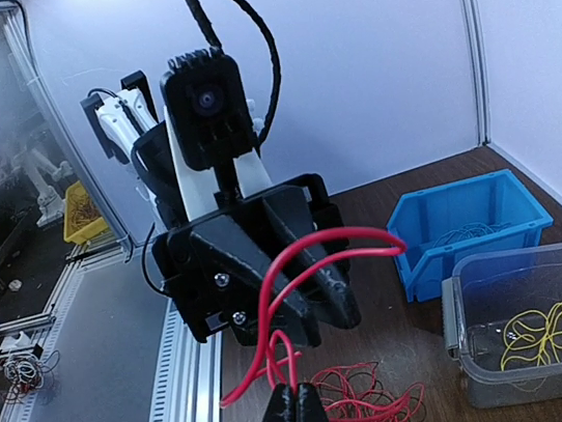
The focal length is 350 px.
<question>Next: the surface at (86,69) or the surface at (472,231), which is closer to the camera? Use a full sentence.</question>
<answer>Checking the surface at (86,69) against the surface at (472,231), the one with less depth is the surface at (472,231).</answer>
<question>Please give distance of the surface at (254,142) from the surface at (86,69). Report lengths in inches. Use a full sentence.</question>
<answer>The actual distance between the surface at (254,142) and the surface at (86,69) is close to 28.0 in.</answer>
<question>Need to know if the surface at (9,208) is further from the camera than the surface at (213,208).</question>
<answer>yes</answer>
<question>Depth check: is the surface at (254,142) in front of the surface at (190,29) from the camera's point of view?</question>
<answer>yes</answer>
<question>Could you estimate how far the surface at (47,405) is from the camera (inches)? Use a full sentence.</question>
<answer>Judging by eye, the surface at (47,405) is 21.1 in from the camera.</answer>
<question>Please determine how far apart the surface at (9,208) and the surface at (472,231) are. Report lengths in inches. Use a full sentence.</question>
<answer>The actual distance between the surface at (9,208) and the surface at (472,231) is close to 171.8 in.</answer>
